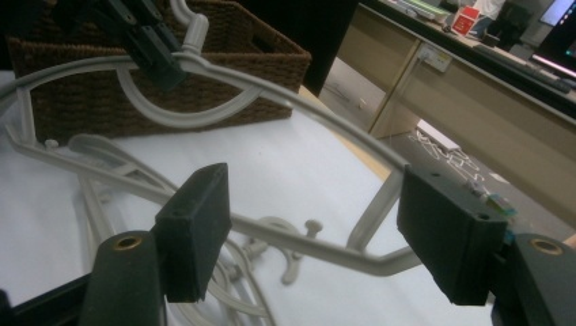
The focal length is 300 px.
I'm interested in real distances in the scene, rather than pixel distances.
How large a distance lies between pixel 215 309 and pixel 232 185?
16.2 cm

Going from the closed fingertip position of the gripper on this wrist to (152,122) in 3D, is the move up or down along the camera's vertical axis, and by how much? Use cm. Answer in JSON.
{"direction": "up", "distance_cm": 6.1}

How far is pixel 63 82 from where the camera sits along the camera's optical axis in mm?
315

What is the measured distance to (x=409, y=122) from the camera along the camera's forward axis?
7.366 feet

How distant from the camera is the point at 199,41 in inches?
8.83

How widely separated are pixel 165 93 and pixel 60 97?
111mm

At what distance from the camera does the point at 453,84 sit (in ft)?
5.107

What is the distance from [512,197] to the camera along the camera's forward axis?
1993 mm

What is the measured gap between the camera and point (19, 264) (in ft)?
0.815

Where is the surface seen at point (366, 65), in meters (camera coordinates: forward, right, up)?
(1.945, 0.518, 0.640)

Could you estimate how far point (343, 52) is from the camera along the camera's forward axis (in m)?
2.082

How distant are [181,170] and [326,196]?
0.204 m

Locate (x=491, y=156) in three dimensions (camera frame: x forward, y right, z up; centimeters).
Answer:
(148.8, 103.2, 3.0)

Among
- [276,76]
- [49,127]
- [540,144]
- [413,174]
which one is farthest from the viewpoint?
[540,144]

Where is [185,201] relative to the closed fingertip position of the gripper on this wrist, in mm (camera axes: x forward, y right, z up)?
(-38, -35, -3)

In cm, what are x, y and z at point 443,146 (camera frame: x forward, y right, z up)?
(231.1, 122.5, 13.2)

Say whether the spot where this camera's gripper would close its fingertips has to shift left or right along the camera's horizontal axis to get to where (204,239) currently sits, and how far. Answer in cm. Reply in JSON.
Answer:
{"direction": "left", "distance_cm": 3.0}

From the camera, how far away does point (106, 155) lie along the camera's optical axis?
342 millimetres

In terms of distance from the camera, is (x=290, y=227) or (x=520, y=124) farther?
(x=520, y=124)

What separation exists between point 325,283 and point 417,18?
1.327m

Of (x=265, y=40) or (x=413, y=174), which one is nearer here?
(x=413, y=174)

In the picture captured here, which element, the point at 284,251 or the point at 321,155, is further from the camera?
the point at 321,155

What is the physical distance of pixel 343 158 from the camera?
519 mm

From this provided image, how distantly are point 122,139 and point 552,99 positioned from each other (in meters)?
1.137

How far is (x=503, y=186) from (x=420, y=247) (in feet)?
8.224

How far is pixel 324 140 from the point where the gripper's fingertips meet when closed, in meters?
0.439

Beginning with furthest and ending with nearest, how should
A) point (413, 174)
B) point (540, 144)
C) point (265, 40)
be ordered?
point (540, 144)
point (265, 40)
point (413, 174)
